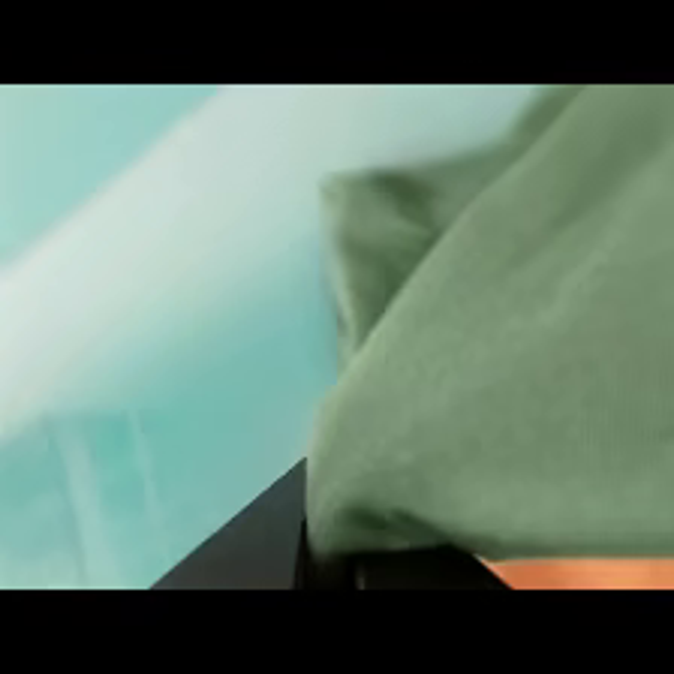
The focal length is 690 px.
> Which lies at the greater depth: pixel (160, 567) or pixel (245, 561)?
Pixel (160, 567).
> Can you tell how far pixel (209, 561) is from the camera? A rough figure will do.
0.12 metres.
